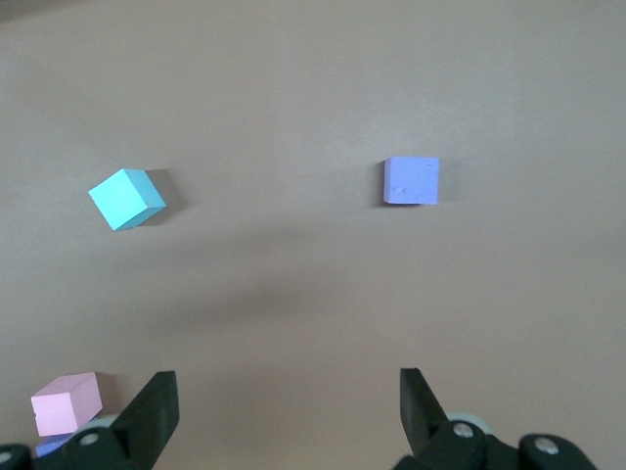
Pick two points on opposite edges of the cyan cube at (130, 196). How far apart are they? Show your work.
Physical size: about 7.9 cm
Opposite edges: (102, 215), (151, 183)
Size in pixels = sqrt((151 - 102)^2 + (215 - 183)^2) = 59 px
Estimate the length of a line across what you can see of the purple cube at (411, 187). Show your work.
Physical size: about 5.9 cm
Opposite edges: (411, 157), (411, 204)
Size in pixels = 204 - 157 = 47 px
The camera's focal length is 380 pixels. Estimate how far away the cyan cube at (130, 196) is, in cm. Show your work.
Depth = focal length * physical size / size in pixels = 380 * 7.9 / 59 = 50.9 cm
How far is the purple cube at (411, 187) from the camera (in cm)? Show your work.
Depth = focal length * physical size / size in pixels = 380 * 5.9 / 47 = 47.7 cm
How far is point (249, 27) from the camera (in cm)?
52.5
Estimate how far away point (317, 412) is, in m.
0.59
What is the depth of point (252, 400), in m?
0.59
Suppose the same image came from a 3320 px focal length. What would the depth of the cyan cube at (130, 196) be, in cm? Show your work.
Depth = focal length * physical size / size in pixels = 3320 * 7.9 / 59 = 444.5 cm
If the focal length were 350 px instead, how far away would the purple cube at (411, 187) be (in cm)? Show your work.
Depth = focal length * physical size / size in pixels = 350 * 5.9 / 47 = 43.9 cm
